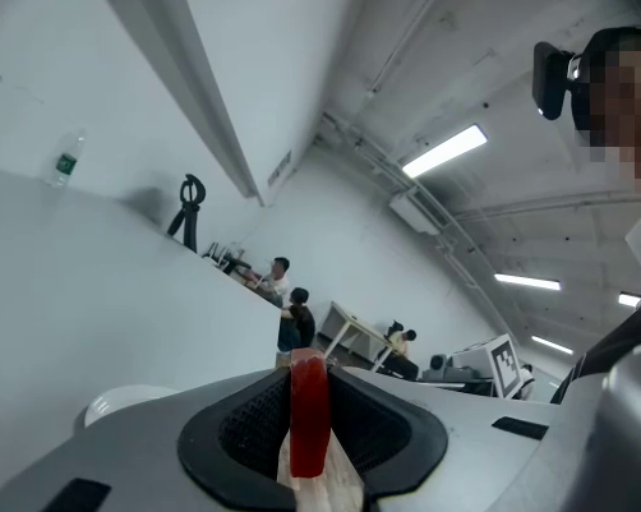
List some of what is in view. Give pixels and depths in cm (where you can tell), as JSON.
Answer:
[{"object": "plate", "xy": [114, 401]}, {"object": "small bottle", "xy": [64, 160]}, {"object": "meat", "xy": [308, 411], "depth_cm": 8.1}]

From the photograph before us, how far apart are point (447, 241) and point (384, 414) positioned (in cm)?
424.9

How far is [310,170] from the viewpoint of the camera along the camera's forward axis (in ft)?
11.532

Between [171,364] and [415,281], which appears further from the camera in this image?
[415,281]

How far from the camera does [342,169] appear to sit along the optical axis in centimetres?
362.4

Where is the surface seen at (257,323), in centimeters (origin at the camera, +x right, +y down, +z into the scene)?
(-21.6, 23.2, 61.6)

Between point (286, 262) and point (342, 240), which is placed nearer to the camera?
point (286, 262)

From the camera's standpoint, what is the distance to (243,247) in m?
3.287

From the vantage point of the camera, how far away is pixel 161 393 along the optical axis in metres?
0.163

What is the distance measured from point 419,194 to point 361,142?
1310 mm

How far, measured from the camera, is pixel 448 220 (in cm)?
320.4

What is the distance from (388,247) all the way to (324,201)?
1552 millimetres

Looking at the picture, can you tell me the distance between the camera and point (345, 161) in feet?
11.913

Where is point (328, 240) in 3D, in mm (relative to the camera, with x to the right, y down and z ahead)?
(156, -286, 3590)

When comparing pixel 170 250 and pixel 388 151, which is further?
pixel 388 151

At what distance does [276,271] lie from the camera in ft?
8.588

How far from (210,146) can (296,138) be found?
1.526 m

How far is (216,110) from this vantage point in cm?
93.3
